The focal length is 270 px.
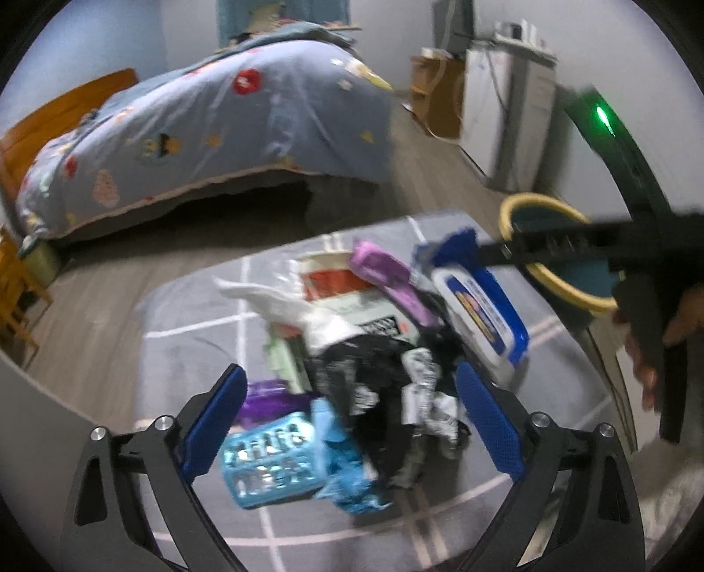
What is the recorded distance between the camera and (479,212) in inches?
32.39

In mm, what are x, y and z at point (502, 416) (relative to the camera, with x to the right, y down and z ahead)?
(49, 41, 71)

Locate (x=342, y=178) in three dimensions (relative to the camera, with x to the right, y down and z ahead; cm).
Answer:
(-2.7, -30.1, 68.4)

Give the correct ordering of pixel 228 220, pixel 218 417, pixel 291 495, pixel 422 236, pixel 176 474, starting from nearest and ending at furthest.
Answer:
1. pixel 176 474
2. pixel 218 417
3. pixel 291 495
4. pixel 422 236
5. pixel 228 220

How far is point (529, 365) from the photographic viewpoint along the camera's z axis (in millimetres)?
235

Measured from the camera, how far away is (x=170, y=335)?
11.09 inches

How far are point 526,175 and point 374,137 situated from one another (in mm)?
725

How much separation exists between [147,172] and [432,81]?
1.42 metres

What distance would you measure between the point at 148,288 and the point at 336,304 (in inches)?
29.41

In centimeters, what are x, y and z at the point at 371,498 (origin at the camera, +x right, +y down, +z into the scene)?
(1.2, 13.1, 13.4)

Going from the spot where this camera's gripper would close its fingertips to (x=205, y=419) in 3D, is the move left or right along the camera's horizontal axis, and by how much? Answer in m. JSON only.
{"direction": "left", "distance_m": 0.048}

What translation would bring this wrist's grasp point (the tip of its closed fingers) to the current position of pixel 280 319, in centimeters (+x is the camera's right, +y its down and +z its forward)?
(-5.3, -1.4, 6.5)

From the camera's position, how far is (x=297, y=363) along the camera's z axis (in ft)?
0.66

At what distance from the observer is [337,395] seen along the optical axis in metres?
0.13

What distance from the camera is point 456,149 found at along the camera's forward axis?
1230 mm

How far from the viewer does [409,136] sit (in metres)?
1.36

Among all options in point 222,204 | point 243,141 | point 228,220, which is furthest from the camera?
point 222,204

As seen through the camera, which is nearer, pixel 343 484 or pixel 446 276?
pixel 343 484

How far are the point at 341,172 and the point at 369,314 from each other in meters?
0.49

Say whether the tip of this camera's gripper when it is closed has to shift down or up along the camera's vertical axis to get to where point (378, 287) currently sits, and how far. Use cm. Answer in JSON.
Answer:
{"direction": "up", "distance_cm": 3.8}

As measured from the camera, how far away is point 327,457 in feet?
0.53

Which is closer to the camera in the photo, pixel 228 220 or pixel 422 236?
pixel 422 236

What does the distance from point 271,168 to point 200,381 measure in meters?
0.56

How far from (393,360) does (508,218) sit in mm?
327

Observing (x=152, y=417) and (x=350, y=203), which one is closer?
(x=152, y=417)

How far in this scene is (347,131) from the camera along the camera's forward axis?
0.55m

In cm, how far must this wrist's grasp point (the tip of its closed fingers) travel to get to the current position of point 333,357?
2.0
